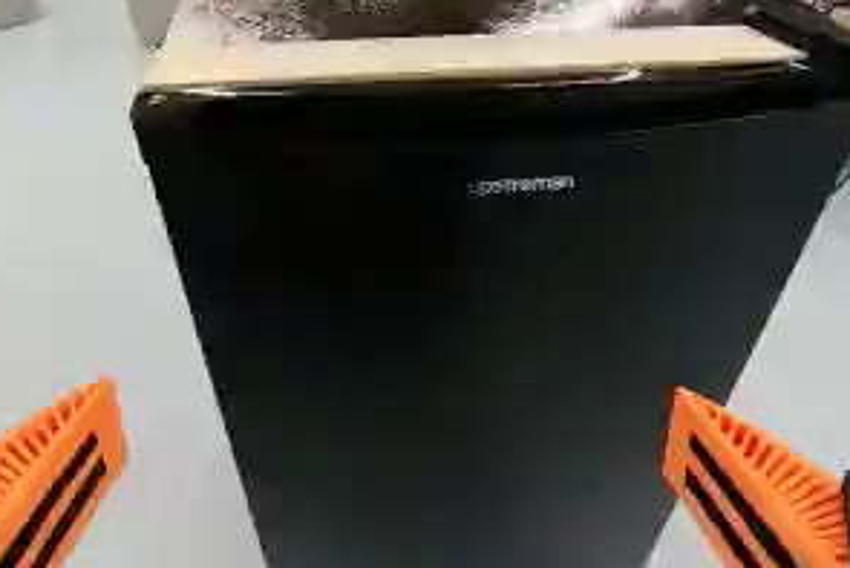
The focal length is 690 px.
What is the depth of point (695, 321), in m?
0.56
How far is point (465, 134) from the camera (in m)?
0.43
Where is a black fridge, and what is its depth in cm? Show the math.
Pixel: (462, 309)
Edges: (183, 285), (814, 230)
Size in pixels = √((814 - 183)² + (285 - 230)²) = 633 px
Real size ≈ 46.2 cm
Distance from the camera = focal length × real size / size in pixels = 690 × 46.2 / 633 = 50.4 cm
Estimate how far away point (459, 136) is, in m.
0.43
